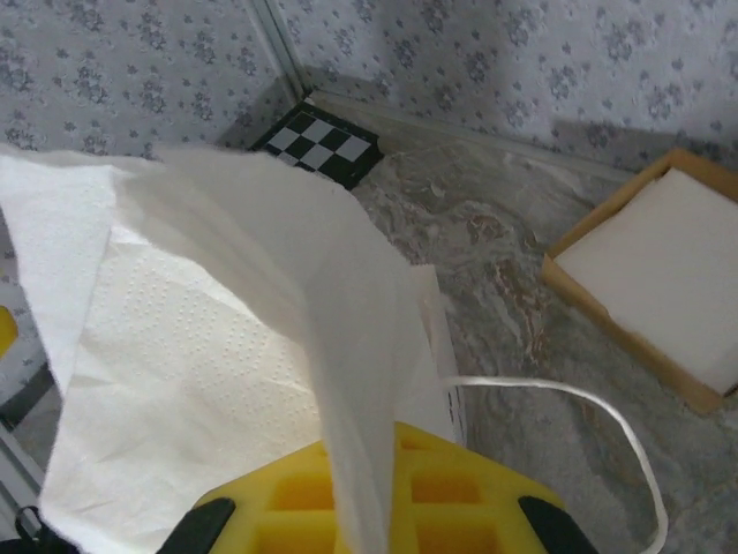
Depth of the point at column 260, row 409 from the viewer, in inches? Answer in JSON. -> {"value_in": 3.8}
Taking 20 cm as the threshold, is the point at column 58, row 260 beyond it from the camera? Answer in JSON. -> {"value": false}
